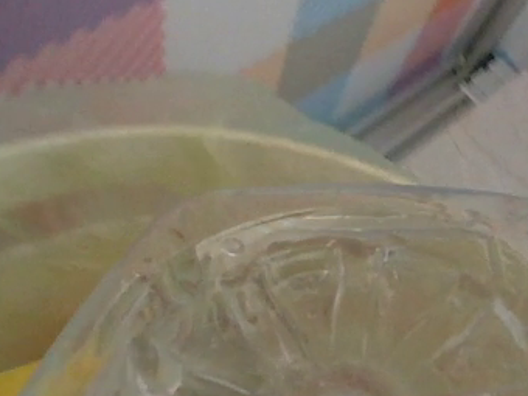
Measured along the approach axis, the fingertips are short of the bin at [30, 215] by 79 mm.
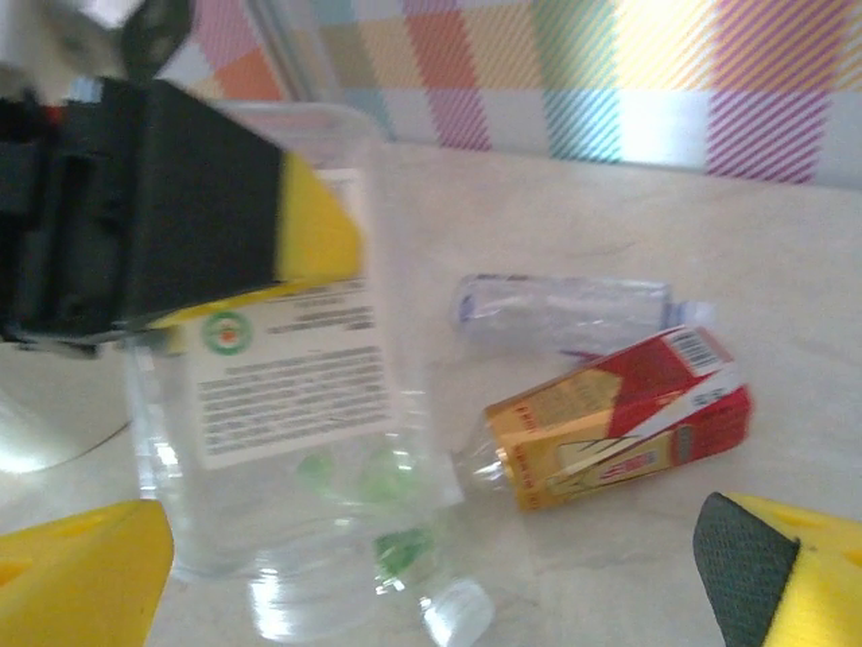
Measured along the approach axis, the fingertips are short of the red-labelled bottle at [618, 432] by 160 mm.
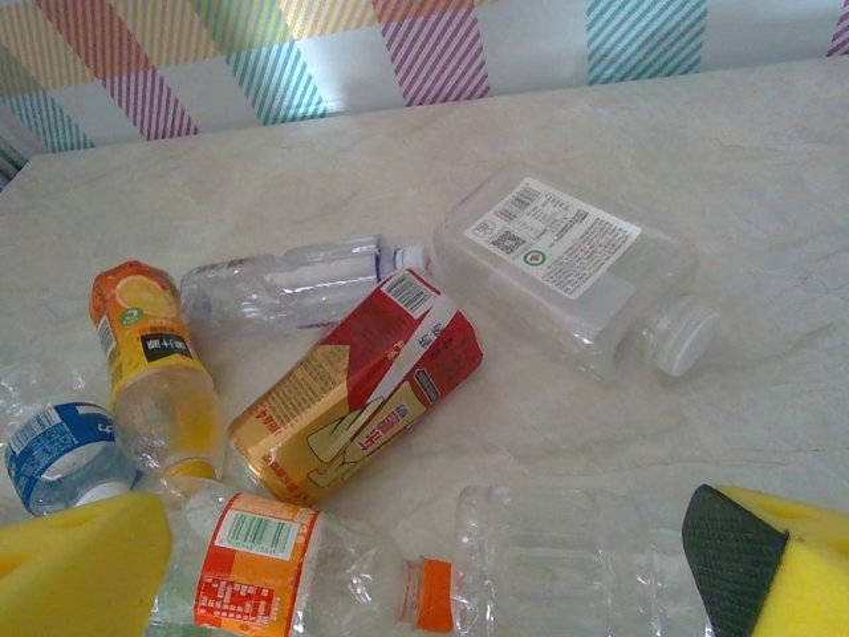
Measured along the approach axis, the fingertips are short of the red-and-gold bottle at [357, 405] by 154 mm.
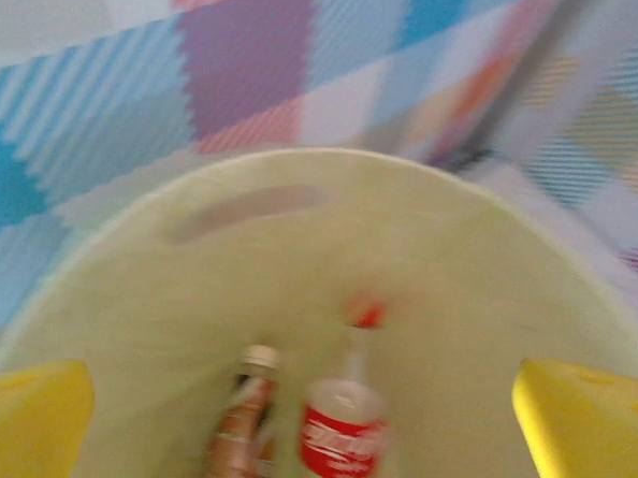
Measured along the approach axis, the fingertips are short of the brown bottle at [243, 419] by 177 mm.
